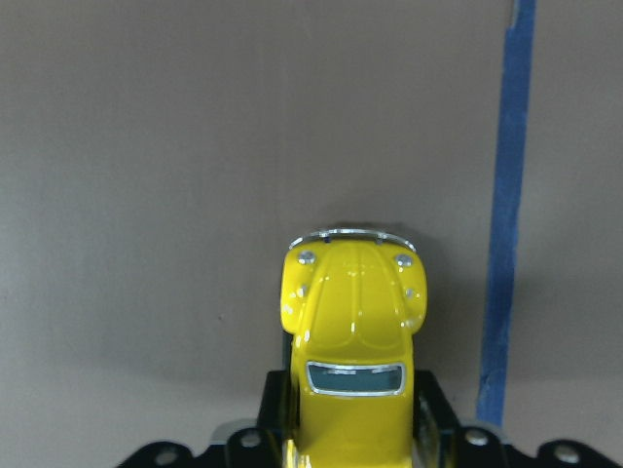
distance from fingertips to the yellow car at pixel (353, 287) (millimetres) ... 46
